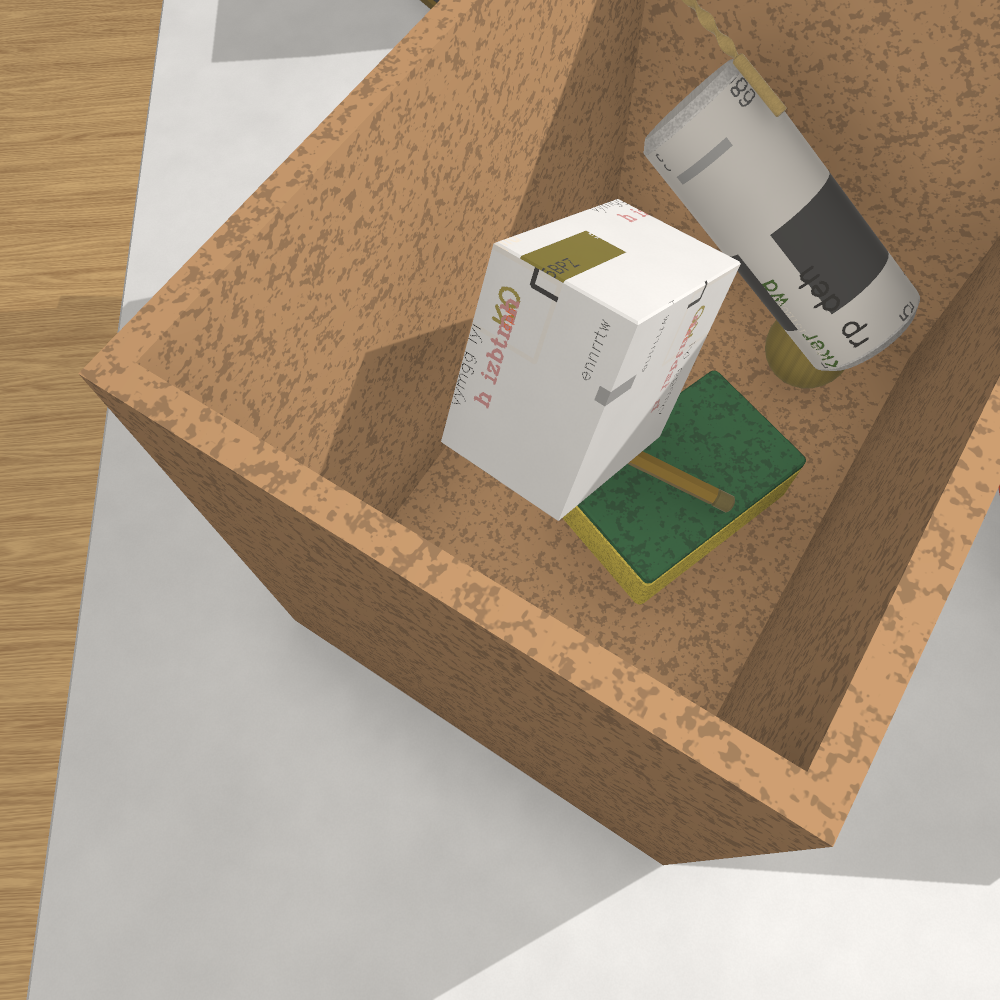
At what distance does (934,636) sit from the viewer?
40.3 centimetres

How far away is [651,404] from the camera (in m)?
0.340

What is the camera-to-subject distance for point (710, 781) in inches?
7.08

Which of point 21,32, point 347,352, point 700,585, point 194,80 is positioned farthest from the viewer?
point 21,32

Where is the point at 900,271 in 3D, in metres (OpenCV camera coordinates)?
(0.173, -0.099, 0.373)

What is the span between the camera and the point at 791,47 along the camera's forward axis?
35.7cm

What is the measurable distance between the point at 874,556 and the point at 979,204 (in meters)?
0.220

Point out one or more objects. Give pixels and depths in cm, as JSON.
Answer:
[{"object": "sponge", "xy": [671, 520], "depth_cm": 38.5}, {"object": "can", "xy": [782, 222], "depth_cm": 35.4}]

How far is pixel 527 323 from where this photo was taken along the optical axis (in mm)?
293

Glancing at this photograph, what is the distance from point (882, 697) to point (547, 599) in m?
0.242

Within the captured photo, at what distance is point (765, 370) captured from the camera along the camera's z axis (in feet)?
1.510

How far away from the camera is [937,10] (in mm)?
314

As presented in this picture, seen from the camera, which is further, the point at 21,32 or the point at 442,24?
the point at 21,32

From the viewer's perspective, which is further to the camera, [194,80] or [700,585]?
[194,80]

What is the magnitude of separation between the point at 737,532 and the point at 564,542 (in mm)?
85

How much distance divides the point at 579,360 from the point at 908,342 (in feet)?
0.825

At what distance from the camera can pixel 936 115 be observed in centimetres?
34.6

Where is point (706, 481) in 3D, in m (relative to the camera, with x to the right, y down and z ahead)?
(0.094, -0.008, 0.393)
